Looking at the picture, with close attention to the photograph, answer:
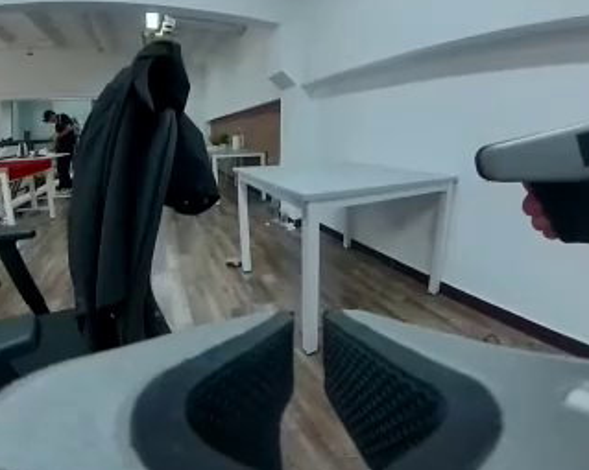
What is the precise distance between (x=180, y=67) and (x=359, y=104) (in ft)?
5.98

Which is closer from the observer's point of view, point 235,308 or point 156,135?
point 156,135

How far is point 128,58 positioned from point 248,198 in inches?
134.05

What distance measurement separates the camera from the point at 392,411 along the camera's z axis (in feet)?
0.24

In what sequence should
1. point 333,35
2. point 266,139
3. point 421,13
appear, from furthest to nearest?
point 266,139 → point 333,35 → point 421,13

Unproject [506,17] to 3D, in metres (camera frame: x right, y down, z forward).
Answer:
(0.963, -0.944, 0.803)

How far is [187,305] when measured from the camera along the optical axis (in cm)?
162.0

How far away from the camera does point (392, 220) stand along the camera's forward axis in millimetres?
1938

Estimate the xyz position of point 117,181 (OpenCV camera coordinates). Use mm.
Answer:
(-297, -79, 420)

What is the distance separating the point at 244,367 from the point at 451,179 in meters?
1.64

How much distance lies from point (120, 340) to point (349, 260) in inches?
73.78

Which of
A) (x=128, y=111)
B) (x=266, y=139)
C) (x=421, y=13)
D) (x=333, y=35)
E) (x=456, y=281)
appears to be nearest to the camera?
(x=128, y=111)

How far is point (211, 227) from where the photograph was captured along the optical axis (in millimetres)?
2978

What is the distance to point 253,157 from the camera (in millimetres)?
4101

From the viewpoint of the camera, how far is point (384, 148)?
73.63 inches

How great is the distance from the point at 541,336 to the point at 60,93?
6.61 meters

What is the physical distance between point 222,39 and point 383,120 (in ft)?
14.16

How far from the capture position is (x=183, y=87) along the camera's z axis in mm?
531

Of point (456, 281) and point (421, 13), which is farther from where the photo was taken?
point (456, 281)

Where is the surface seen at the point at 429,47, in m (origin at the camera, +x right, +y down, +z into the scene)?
(0.750, -1.024, 1.209)

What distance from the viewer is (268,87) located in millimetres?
3239

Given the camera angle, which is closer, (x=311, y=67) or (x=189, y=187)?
(x=189, y=187)

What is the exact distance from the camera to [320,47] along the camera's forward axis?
2.04 meters
